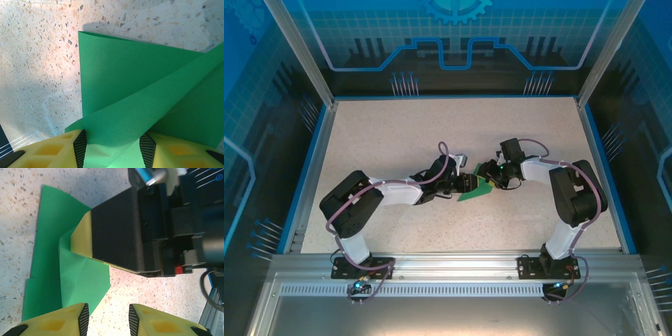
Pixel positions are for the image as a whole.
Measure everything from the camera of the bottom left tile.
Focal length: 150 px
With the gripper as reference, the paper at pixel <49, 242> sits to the left.
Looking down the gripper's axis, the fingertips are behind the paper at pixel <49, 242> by 2.6 in.
